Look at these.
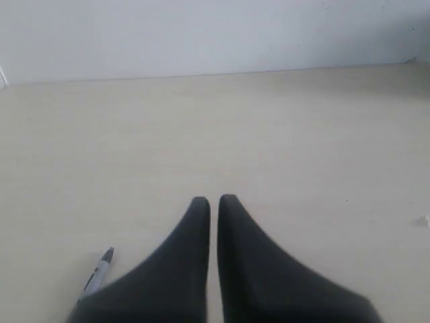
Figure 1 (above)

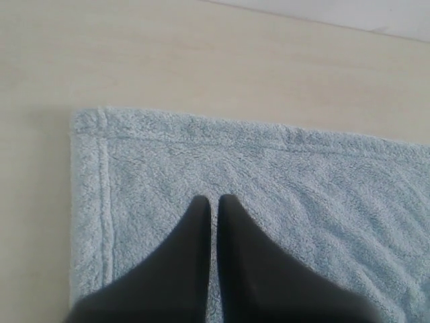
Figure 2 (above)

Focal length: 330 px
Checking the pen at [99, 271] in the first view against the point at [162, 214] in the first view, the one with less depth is the pen at [99, 271] in the first view.
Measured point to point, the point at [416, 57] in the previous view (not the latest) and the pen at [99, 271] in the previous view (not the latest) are 65.7 centimetres apart.
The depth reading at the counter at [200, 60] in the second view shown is 29.1 centimetres.
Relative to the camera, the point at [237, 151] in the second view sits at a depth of 25.9 centimetres.
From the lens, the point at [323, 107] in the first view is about 52.7 centimetres away.
